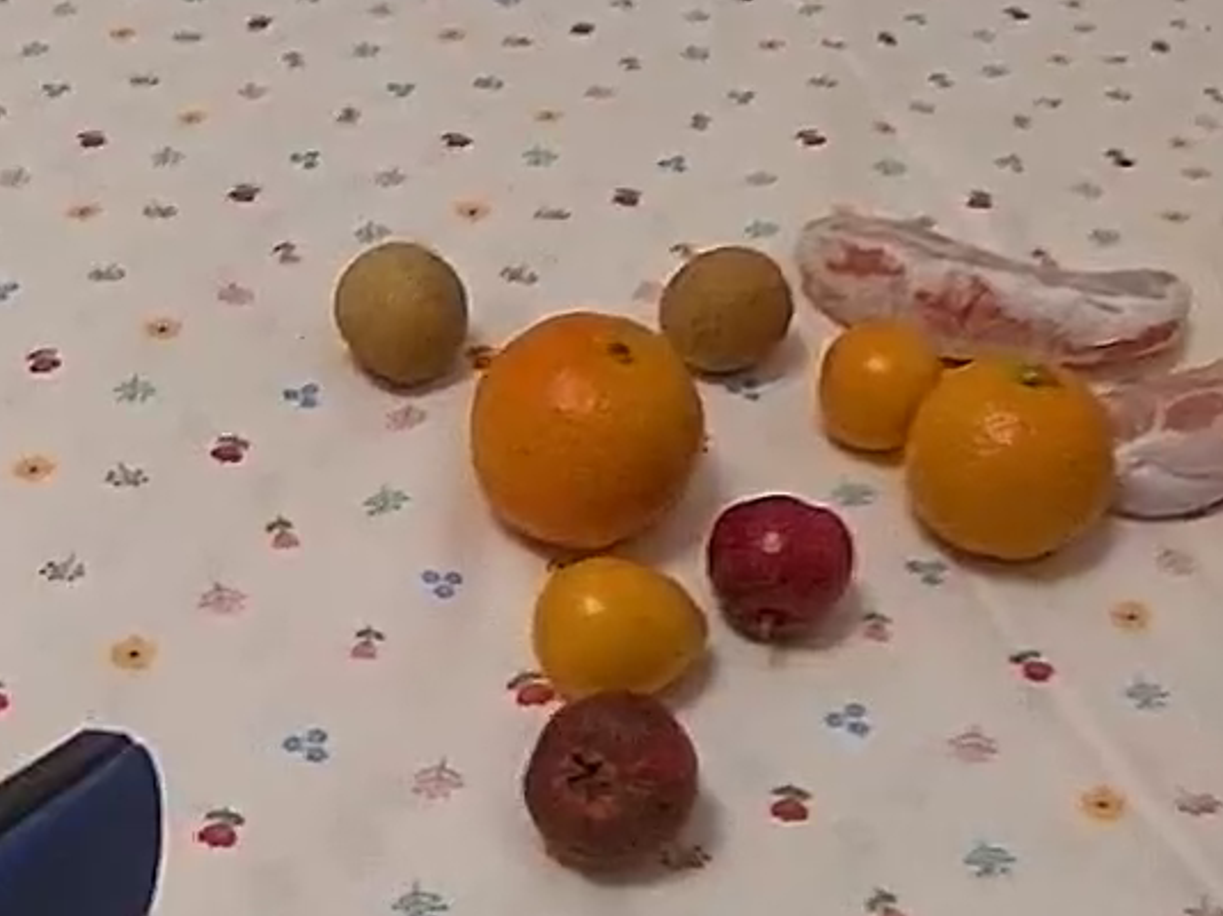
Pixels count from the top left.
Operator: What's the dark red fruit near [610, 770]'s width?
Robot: 2.5 centimetres
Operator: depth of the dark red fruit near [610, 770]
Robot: 24.3 centimetres
